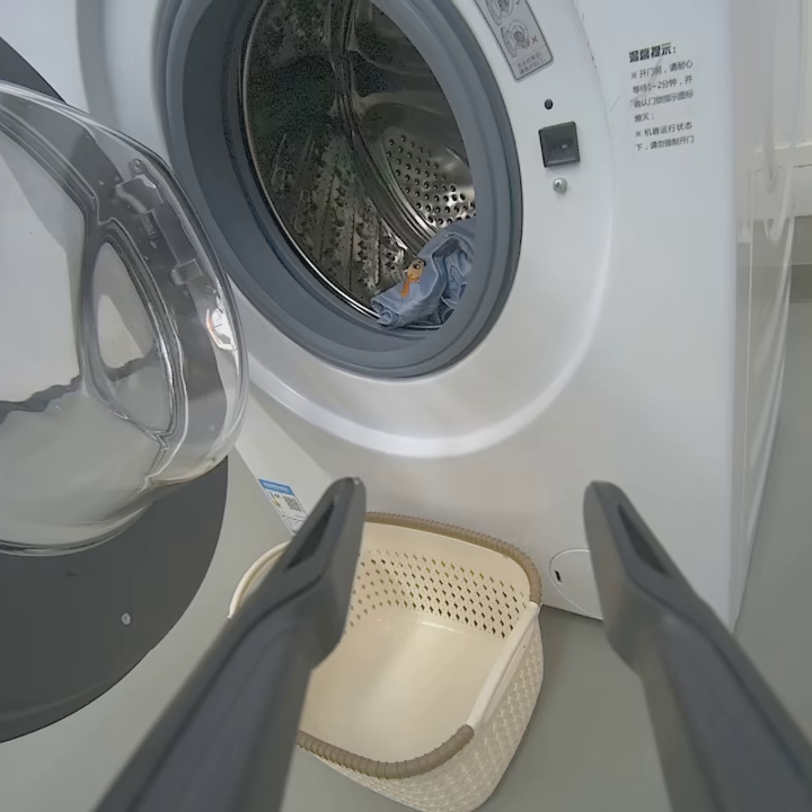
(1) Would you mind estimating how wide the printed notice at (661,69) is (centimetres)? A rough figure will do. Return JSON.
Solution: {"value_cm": 3}
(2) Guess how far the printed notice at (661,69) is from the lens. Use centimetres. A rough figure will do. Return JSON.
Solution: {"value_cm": 25}
